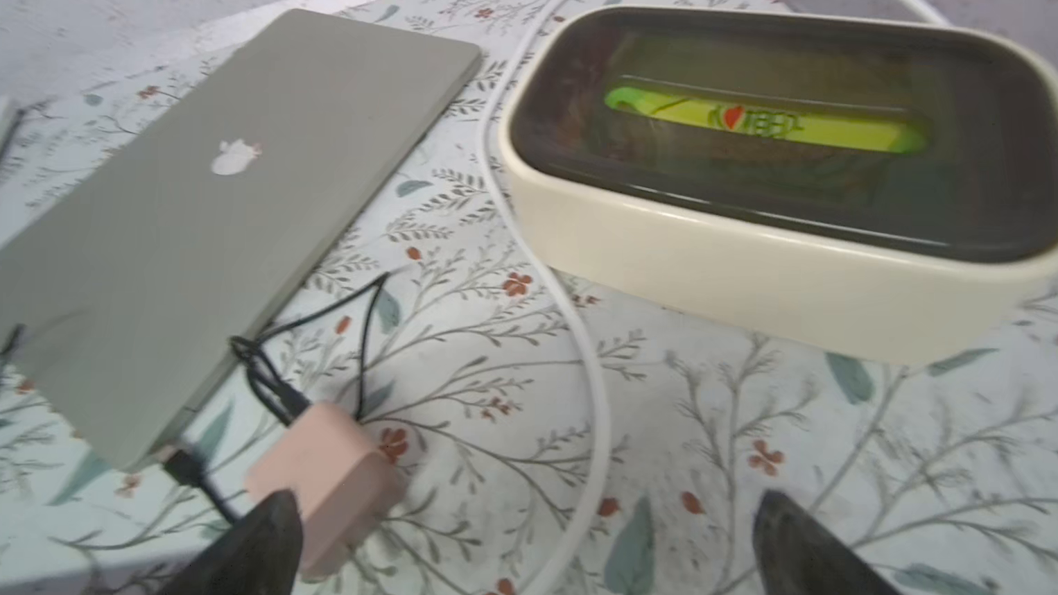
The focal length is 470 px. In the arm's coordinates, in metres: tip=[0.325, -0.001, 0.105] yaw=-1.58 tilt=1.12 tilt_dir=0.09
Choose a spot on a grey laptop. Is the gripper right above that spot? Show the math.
Grey laptop: pixel (193, 210)
Where the gripper would land: (578, 572)
Error right in the image ≈ -0.230 m
Error up in the image ≈ 0.178 m
Image right, in the arm's axes = (cos(yaw), sin(yaw)) = (cos(-1.58), sin(-1.58)) = (-0.009, -1.000)
Image up, in the arm's axes = (-sin(yaw), cos(yaw)) = (1.000, -0.009)
Move = error right × image right + error up × image up = -0.230 × (-0.009, -1.000) + 0.178 × (1.000, -0.009) = (0.180, 0.228) m
New position = tip + move = (0.325, -0.001) + (0.180, 0.228) = (0.505, 0.227) m
Distance to move = √(0.180² + 0.228²) = 0.290 m
Lined up (within 0.02 m)? 0.290 ≥ 0.02, so no
